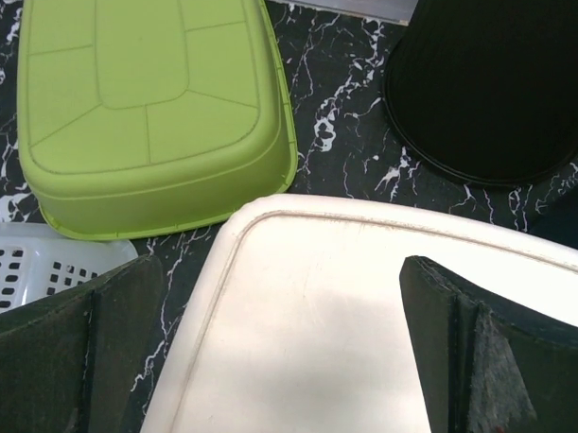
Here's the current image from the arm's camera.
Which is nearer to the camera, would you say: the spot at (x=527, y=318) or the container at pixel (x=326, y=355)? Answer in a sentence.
The spot at (x=527, y=318) and the container at pixel (x=326, y=355) differ in depth, and the closer of them is the spot at (x=527, y=318).
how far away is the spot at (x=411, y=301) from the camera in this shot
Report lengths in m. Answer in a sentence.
In this image, the depth of the spot at (x=411, y=301) is roughly 0.14 meters.
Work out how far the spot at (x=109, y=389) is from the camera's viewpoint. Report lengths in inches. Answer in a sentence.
The spot at (x=109, y=389) lies at roughly 4 inches from the camera.
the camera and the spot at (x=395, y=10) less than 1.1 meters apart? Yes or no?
yes
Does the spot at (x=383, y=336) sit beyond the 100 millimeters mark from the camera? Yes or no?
yes
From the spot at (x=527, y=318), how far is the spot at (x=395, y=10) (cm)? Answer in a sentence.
Taking depth into account, the spot at (x=527, y=318) and the spot at (x=395, y=10) are 52 centimeters apart.
